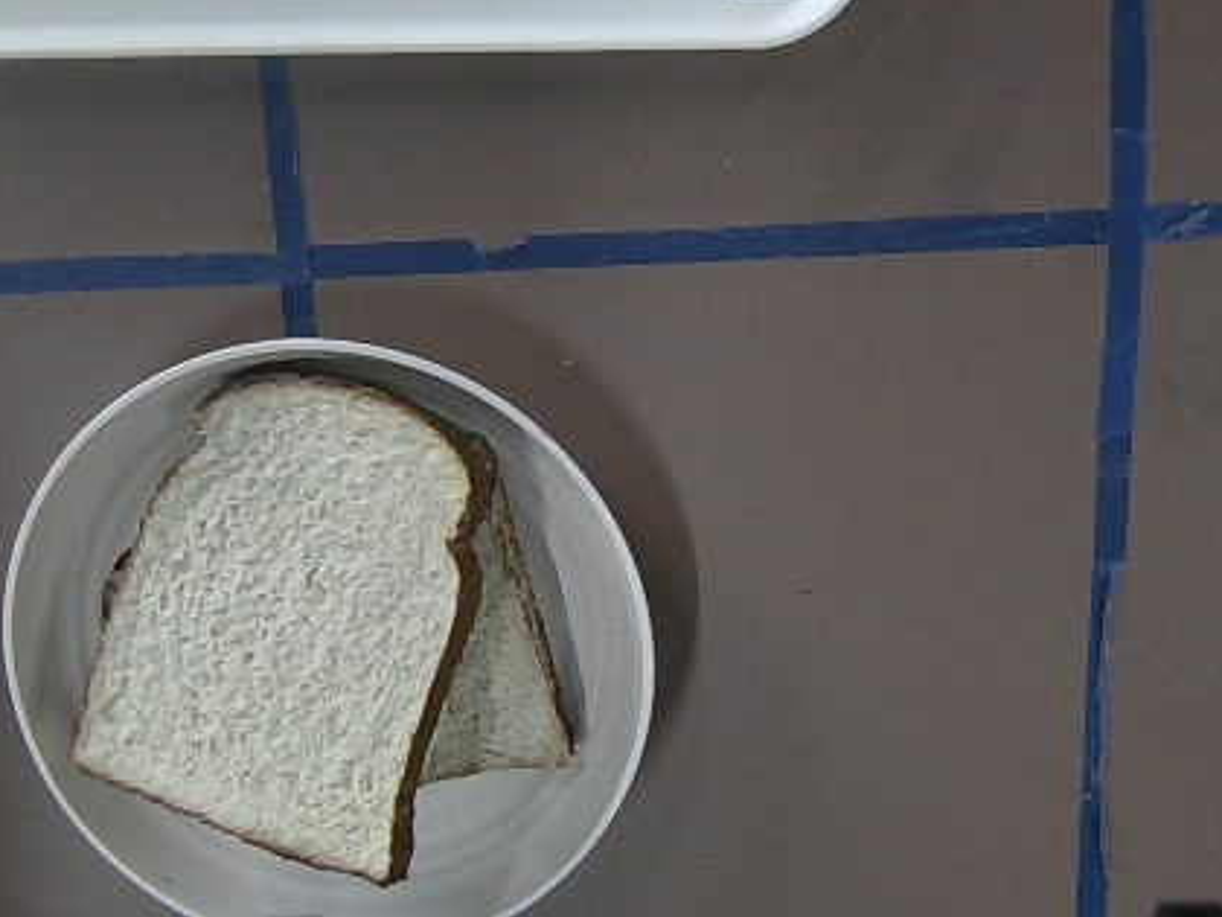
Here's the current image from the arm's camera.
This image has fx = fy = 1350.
The camera's distance to the bread at (298, 592) comes out to 39.1 cm.
The bread at (298, 592) measures 10.4 cm across.
